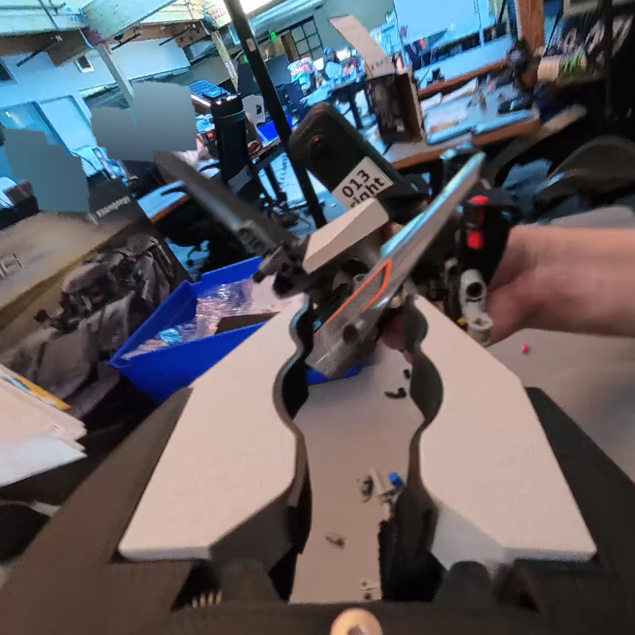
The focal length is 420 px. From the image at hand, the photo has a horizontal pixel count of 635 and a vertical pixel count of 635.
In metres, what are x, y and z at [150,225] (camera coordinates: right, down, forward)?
(-0.239, -0.133, 0.665)

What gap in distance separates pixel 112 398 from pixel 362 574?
0.383 m

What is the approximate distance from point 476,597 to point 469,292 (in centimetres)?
11.5

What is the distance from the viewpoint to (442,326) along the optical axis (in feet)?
0.364

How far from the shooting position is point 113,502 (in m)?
0.071

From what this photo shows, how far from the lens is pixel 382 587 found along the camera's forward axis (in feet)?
0.863

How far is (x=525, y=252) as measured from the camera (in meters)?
0.255

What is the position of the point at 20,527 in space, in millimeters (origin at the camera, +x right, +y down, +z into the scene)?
(-288, 208, 438)

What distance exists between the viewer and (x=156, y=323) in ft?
1.994

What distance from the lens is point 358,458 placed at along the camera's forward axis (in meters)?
0.376

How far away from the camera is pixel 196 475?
2.93 inches

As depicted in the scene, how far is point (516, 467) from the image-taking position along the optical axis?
0.229 feet

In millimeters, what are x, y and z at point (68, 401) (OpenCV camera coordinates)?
(-269, 95, 494)

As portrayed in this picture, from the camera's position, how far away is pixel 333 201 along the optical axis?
3.884 metres
